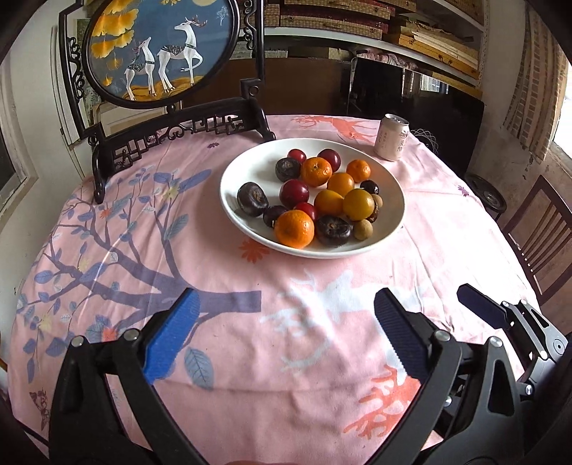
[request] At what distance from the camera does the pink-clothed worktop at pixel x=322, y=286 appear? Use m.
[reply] approximately 0.220 metres
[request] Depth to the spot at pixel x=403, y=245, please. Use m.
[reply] approximately 0.257 metres
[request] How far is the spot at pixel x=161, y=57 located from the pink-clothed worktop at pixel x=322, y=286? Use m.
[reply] approximately 0.456 metres
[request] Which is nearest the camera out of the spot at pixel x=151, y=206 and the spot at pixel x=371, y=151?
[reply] the spot at pixel x=151, y=206
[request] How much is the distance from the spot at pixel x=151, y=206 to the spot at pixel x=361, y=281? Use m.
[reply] approximately 0.312 metres
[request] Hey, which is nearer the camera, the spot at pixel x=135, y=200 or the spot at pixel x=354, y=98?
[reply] the spot at pixel x=135, y=200
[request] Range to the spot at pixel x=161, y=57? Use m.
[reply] approximately 0.259 metres
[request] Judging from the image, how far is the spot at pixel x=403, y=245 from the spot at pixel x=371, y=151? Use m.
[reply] approximately 0.260 metres
